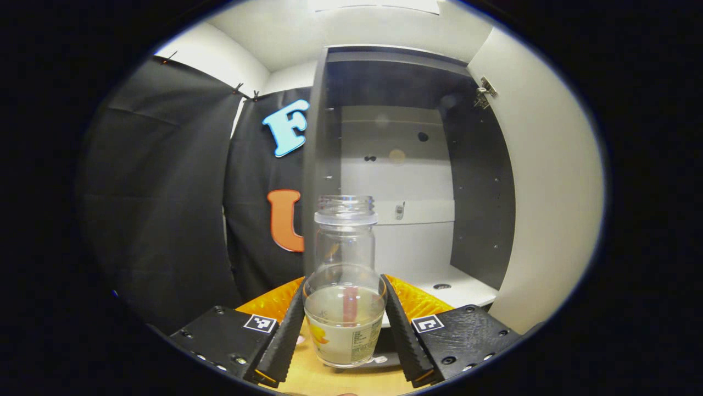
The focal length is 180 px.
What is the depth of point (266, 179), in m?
0.703
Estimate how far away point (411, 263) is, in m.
0.448
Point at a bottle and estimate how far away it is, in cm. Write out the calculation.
Pixel: (345, 215)
Edge pixels: (318, 230), (372, 232)
Span in pixels = √((372 - 318)² + (232 - 230)²) = 54 px
True span ≈ 3.2 cm
Distance from the camera = focal length · true span / span in pixels = 180 · 3.2 / 54 = 10.7 cm
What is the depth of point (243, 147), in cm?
72.3
